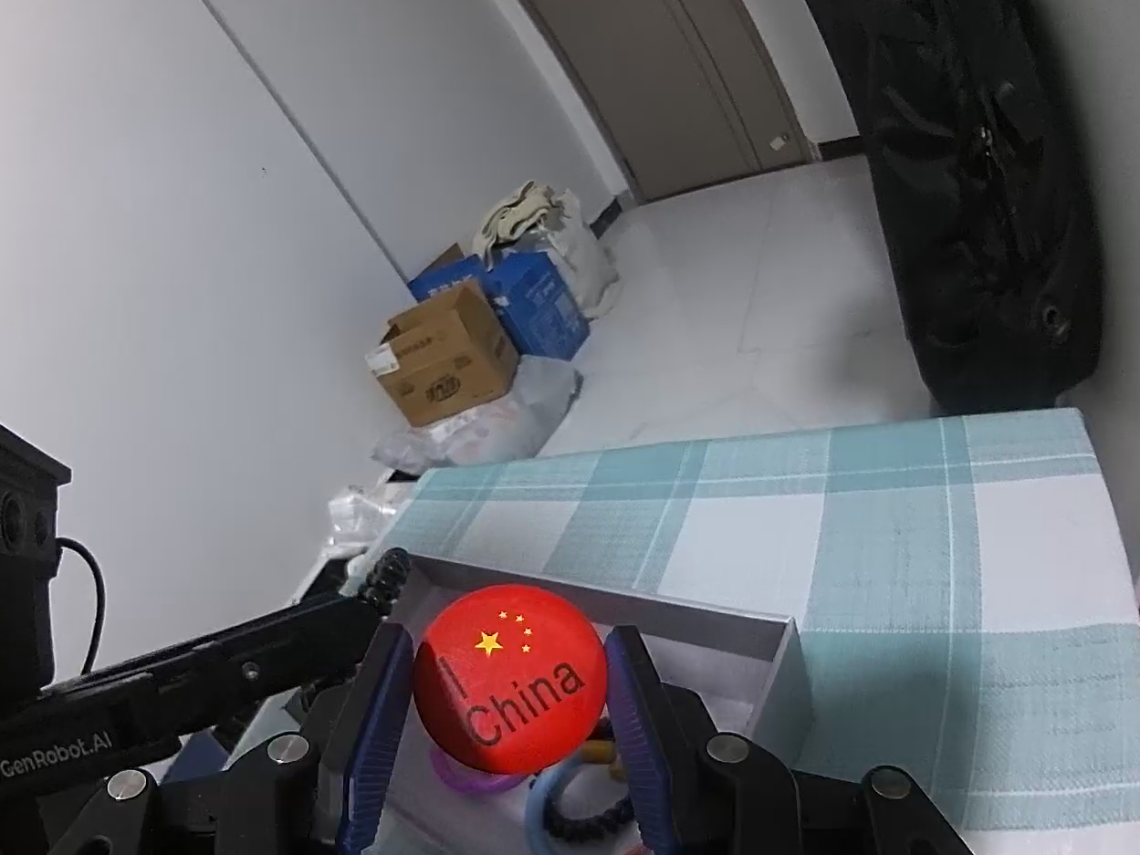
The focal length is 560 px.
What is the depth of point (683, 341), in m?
1.24
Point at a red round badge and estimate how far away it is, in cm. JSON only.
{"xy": [508, 664], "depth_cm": 11.3}
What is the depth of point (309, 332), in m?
1.16
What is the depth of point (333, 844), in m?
0.06
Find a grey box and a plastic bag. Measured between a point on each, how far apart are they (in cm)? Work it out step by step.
Grey box: at (742, 664), depth ≈ 16.4 cm
Plastic bag: at (514, 425), depth ≈ 114.6 cm
Difference in the image plane ≈ 20.3 cm
Depth difference = 114.6 - 16.4 = 98.2 cm
Total distance = √(difference in the image plane² + depth difference²) = √(20.3² + 98.2²) = 100.3 cm
